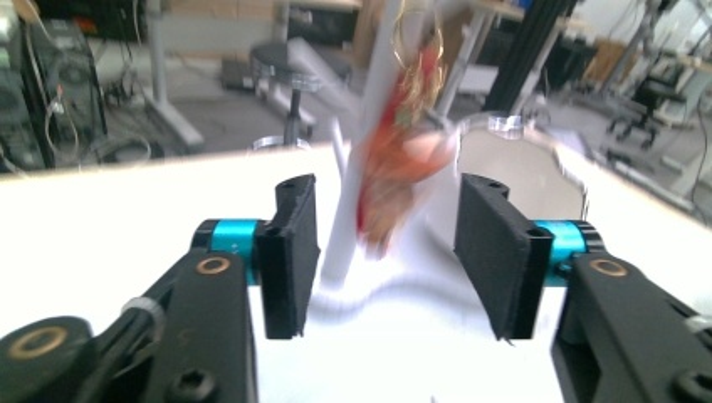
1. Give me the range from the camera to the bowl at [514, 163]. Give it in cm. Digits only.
33.0
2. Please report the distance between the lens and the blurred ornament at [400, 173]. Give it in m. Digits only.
0.169
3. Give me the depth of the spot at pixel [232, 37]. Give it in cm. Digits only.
163.7
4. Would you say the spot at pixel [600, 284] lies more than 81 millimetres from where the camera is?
Nope
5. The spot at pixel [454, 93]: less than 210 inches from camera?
Yep
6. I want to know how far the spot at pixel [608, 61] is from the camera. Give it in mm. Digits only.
3617
